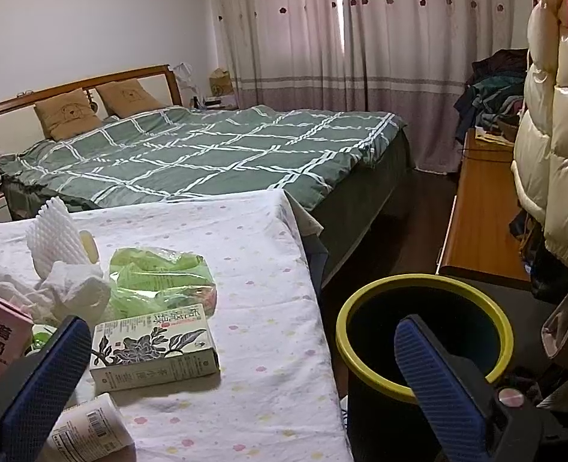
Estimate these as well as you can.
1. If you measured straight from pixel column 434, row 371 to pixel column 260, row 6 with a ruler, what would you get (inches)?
146 in
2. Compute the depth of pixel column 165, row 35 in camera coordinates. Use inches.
119 in
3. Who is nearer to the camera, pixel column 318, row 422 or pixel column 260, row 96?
Pixel column 318, row 422
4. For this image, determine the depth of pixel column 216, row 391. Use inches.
12 in
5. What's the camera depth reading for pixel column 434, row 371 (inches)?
4 in
